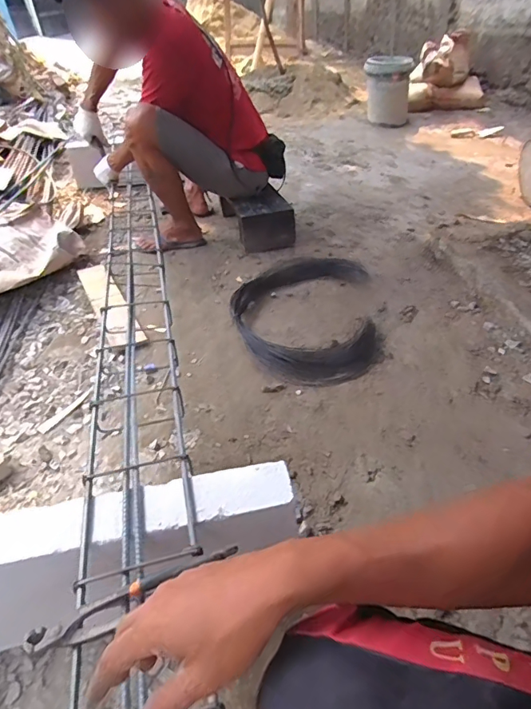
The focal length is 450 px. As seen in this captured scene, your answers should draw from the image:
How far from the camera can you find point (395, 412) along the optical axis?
3.263 ft

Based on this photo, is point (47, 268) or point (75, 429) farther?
point (47, 268)

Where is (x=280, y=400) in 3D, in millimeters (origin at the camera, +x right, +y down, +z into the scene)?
(38, 102, 1057)

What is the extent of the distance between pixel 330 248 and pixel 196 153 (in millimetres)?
576

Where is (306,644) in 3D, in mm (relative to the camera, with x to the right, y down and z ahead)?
(29, 195, 324)

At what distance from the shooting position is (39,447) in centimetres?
102.0

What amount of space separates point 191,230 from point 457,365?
1.137 m

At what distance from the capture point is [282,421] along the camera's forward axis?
39.84 inches

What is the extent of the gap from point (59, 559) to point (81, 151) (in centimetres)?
250.0

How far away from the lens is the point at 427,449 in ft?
3.019

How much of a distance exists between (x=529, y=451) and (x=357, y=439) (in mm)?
338

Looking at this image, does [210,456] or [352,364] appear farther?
[352,364]

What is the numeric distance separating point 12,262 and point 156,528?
1218 mm

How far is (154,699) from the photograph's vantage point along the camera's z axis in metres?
0.334

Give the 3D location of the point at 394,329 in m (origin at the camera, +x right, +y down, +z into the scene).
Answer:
(0.360, -0.071, 1.241)

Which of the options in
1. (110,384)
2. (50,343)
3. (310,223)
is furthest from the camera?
(310,223)

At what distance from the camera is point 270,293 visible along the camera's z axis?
1.404 meters

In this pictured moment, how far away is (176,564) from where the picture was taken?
56.0cm

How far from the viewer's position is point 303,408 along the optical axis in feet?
3.385

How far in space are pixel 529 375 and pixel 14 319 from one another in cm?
141.6

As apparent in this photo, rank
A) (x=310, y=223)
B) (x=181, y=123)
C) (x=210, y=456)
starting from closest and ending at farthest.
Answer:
(x=210, y=456)
(x=181, y=123)
(x=310, y=223)

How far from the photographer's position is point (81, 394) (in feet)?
3.768

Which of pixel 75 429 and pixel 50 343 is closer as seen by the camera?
pixel 75 429
